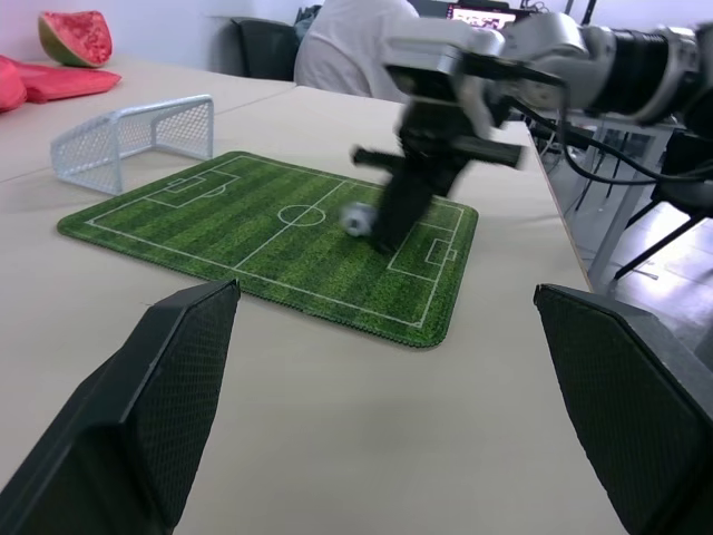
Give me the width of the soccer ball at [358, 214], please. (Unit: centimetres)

Probably around 2 centimetres.

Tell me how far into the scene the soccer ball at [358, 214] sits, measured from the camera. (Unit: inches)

The depth is 11 inches.

